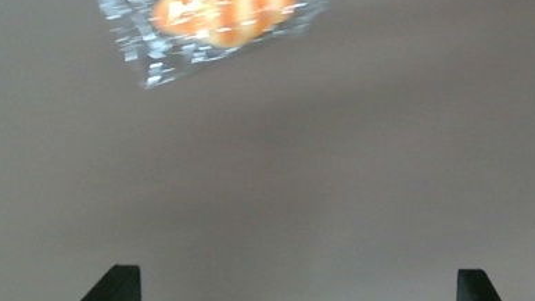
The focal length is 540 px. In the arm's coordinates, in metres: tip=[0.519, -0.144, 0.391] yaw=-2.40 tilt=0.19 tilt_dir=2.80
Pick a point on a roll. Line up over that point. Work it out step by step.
Roll: pixel (218, 11)
Where the gripper would land: (283, 9)
Gap right in the image ≈ -0.058 m
Gap up in the image ≈ 0.000 m
Image right, in the arm's axes = (cos(yaw), sin(yaw)) = (cos(-2.40), sin(-2.40)) = (-0.737, -0.675)
Image up, in the arm's axes = (-sin(yaw), cos(yaw)) = (0.675, -0.737)
Move = gap right × image right + gap up × image up = -0.058 × (-0.737, -0.675) + 0.000 × (0.675, -0.737) = (0.043, 0.039) m
New position = tip + move = (0.519, -0.144) + (0.043, 0.039) = (0.562, -0.105) m
Length of the move = √(0.043² + 0.039²) = 0.058 m
Lined up already (within 0.02 m)? 0.058 ≥ 0.02, so no
